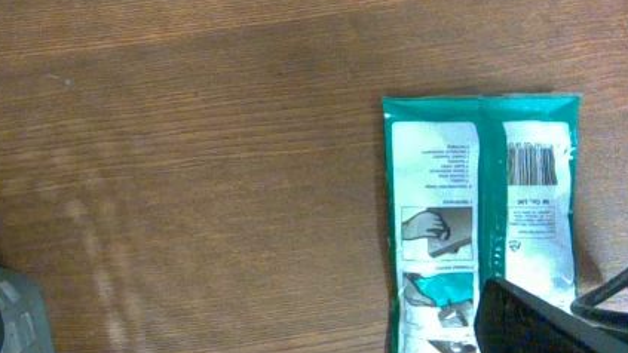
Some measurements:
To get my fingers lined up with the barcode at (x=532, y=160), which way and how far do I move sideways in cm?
Right by 20.9 centimeters
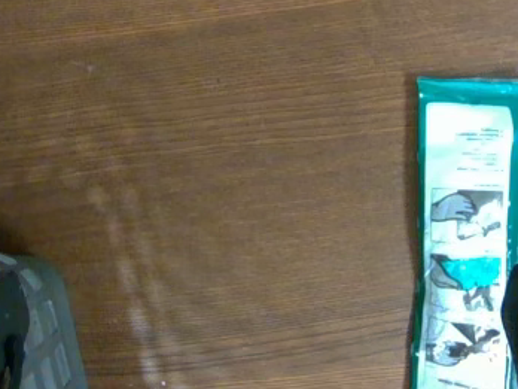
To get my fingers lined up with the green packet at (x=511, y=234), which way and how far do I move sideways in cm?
Right by 17.5 centimeters
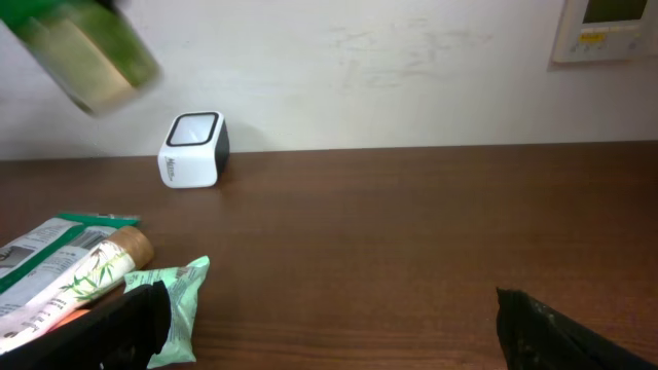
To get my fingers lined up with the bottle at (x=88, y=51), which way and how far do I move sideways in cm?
Left by 15.6 centimeters
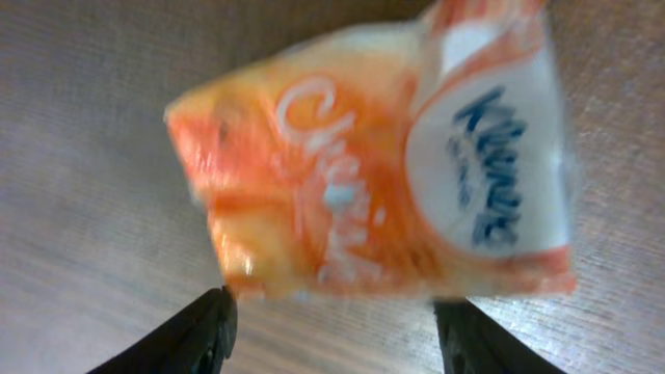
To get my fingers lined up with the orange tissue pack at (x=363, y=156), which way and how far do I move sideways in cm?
Right by 0.8 centimeters
